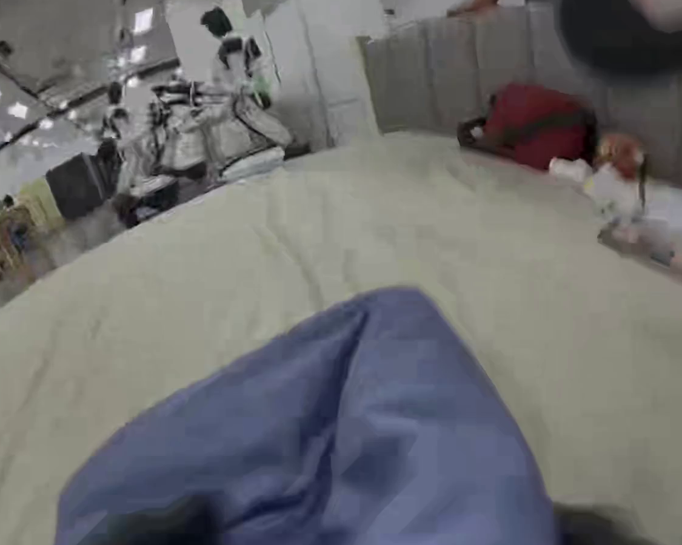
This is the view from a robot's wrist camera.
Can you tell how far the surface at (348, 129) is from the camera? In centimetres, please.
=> 312.2 centimetres
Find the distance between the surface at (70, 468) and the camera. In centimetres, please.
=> 17.8 centimetres
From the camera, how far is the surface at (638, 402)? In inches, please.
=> 5.5 inches
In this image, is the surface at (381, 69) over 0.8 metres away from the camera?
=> Yes
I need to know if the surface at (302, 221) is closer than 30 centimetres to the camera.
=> No
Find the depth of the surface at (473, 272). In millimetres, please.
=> 298 millimetres
